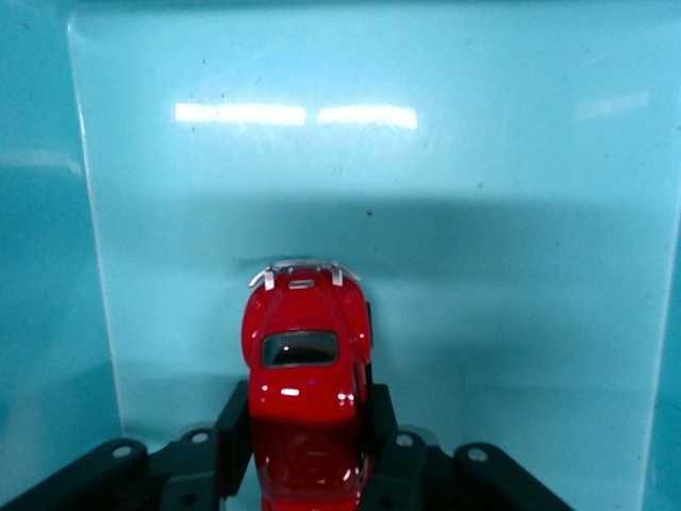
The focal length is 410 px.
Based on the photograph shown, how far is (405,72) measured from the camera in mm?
140

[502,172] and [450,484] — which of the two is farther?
[502,172]

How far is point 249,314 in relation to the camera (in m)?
0.141

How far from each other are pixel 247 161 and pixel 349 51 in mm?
52

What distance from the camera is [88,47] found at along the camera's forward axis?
142 mm

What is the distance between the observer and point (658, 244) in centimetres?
14.9

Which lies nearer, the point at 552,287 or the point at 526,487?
the point at 526,487

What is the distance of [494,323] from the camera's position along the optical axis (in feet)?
0.516

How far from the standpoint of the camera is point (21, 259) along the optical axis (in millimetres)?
125

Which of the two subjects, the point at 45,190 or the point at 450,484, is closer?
the point at 450,484

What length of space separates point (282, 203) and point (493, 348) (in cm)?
9.8

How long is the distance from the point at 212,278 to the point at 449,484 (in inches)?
4.17

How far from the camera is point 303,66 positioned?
141 mm

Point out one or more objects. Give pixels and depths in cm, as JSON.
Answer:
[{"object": "toy", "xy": [306, 346], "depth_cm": 12.8}, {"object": "box floor", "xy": [479, 265], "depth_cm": 15.3}]

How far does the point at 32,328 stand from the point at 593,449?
211 millimetres

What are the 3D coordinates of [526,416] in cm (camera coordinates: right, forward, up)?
(7.4, 16.5, -6.4)

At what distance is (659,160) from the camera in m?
0.143

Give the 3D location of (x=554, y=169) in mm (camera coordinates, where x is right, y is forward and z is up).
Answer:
(75, 145, 31)
